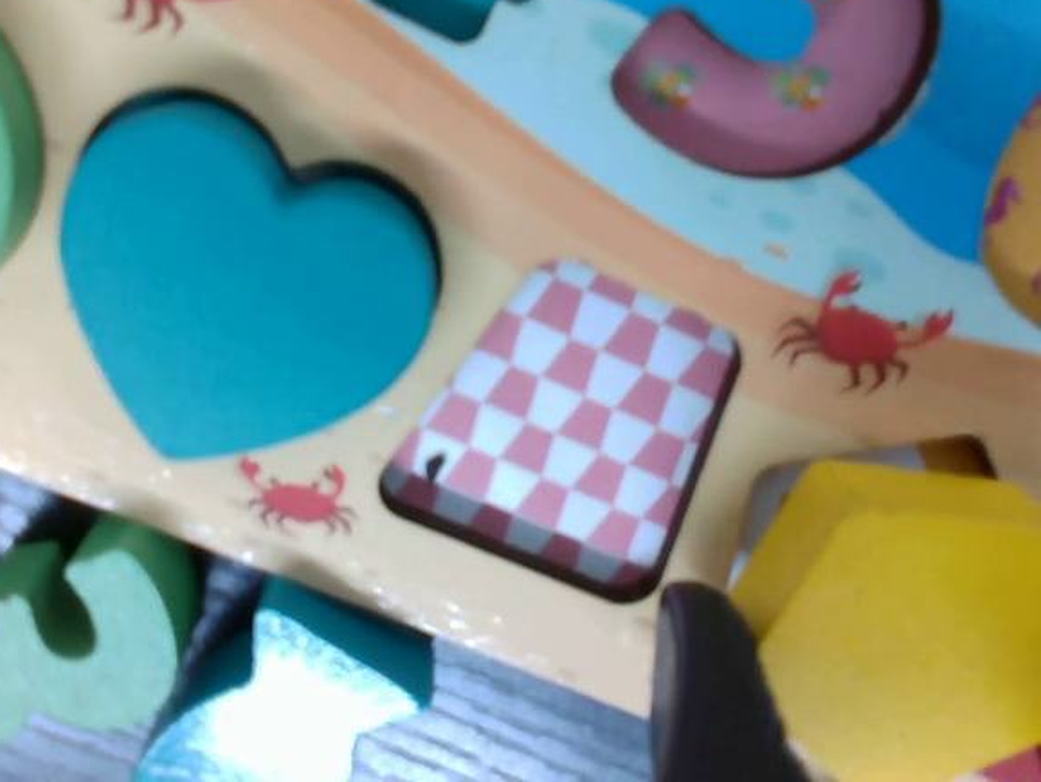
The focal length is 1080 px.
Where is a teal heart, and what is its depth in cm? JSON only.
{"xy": [240, 296], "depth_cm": 10.7}
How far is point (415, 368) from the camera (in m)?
0.116
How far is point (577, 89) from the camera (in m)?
0.106
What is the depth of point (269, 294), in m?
0.107
